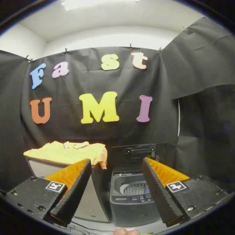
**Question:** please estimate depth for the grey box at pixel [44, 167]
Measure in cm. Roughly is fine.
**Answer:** I'd say 32 centimeters.

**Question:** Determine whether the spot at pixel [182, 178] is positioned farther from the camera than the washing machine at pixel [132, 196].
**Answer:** no

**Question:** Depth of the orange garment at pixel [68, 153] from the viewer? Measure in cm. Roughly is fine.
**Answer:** 45 centimeters from the camera.

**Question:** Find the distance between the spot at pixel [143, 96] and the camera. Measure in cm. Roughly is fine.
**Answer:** Maybe 97 centimeters.

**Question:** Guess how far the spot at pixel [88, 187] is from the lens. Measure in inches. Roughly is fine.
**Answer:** Around 13 inches.

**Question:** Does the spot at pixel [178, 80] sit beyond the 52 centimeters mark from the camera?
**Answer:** yes

